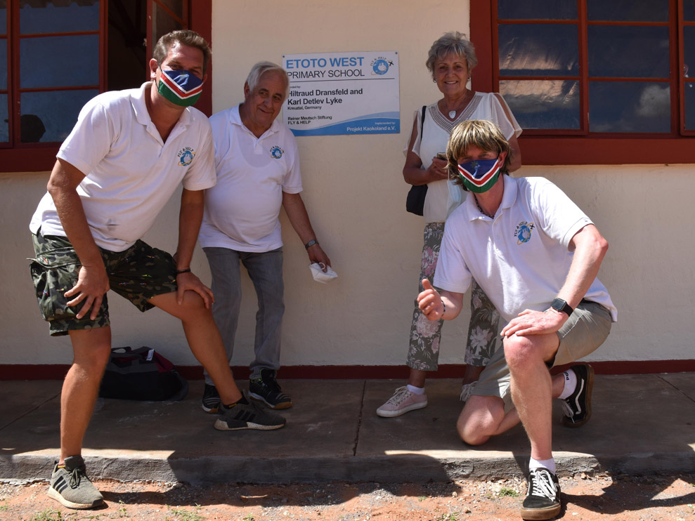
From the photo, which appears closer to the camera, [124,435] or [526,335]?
[526,335]

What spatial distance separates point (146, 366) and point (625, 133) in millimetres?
3553

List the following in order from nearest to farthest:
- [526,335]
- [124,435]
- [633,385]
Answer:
[526,335] → [124,435] → [633,385]

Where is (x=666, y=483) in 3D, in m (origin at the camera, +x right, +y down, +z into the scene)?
(1.45, 1.01, 2.86)

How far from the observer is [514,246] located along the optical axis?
2.99 metres

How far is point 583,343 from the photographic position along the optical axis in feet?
9.38

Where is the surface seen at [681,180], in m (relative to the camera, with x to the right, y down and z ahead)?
(2.24, -0.54, 4.23)

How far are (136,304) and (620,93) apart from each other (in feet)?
11.3

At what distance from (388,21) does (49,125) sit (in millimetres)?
2485

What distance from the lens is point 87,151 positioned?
110 inches

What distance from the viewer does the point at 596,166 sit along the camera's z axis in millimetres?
4232

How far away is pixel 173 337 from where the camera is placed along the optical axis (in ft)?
14.7

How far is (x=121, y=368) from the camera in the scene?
4.06 metres

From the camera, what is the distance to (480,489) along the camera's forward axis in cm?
291

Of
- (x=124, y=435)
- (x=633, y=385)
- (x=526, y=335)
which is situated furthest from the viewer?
(x=633, y=385)

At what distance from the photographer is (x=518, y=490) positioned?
2.89 meters

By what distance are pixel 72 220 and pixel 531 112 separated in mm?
3023

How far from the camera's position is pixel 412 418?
11.6ft

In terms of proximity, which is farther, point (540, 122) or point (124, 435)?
point (540, 122)

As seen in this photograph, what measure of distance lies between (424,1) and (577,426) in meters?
2.84

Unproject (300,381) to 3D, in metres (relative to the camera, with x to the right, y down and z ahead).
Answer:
(-0.32, 0.83, 4.38)

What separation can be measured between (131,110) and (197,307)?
0.98m

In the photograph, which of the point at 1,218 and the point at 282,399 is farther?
the point at 1,218
